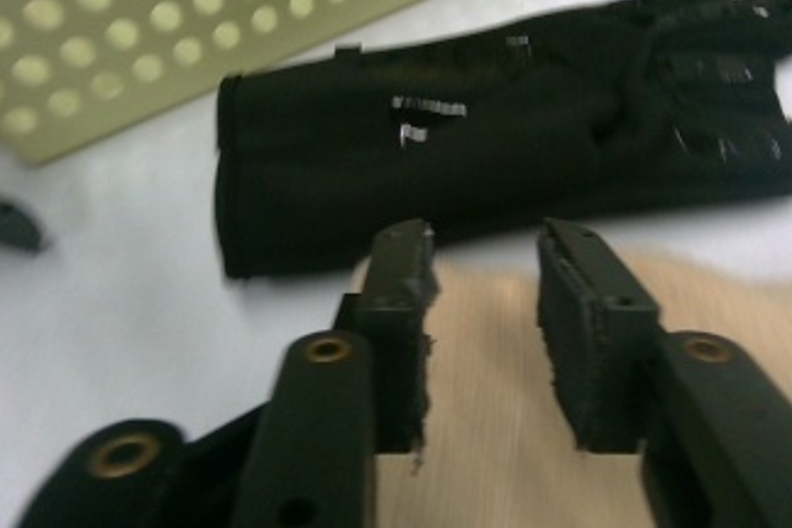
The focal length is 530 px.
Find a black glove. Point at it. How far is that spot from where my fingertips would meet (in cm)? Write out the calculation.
Where the fingertips would meet: pixel (481, 265), depth: about 11.2 cm
Black glove: pixel (600, 108), depth: about 17.9 cm
Forward = object depth - fingertip depth = 17.9 - 11.2 = 6.7 cm
Right of the fingertips: about 4.5 cm
Down from the fingertips: about -4.9 cm
Distance = sqrt(forward^2 + right^2 + down^2) = sqrt(6.7^2 + 4.5^2 + (-4.9)^2) = 9.4 cm
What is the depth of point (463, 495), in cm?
12.5
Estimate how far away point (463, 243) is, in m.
0.172
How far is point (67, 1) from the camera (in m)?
0.164
